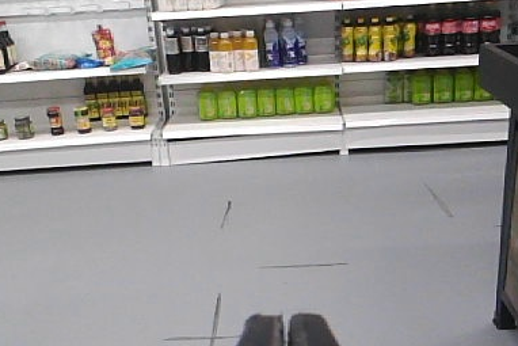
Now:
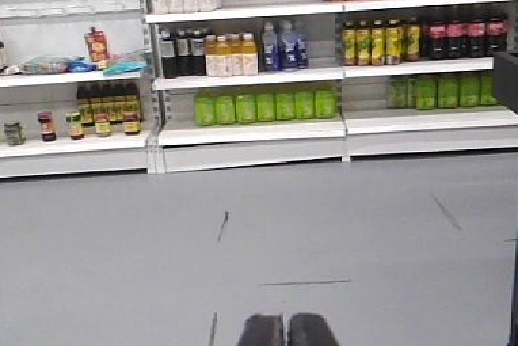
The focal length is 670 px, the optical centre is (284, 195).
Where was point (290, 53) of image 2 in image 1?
[291, 50]
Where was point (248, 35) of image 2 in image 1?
[250, 33]
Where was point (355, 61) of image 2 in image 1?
[353, 58]
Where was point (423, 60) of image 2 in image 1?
[419, 56]
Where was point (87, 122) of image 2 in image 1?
[94, 117]
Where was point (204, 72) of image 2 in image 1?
[207, 68]
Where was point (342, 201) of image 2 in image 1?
[340, 191]
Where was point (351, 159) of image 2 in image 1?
[349, 152]
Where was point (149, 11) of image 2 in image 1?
[155, 9]
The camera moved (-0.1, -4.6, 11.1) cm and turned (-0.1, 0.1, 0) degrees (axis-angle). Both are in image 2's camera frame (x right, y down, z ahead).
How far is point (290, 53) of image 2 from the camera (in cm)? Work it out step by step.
Same point in image 1: (291, 50)
Lens distortion: small
Without the rotation = (291, 50) rotated by (0.1, -0.1, 0) degrees = (290, 49)
Shift in y = 49 - 53 = -4 px, too small to triangulate
Estimated depth: about 308.6 cm
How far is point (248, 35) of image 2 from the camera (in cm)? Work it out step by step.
Same point in image 1: (250, 33)
Lens distortion: small
Without the rotation = (250, 33) rotated by (0.1, -0.1, 0) degrees = (249, 32)
Shift in y = 32 - 35 = -3 px, too small to triangulate
Estimated depth: about 304.6 cm
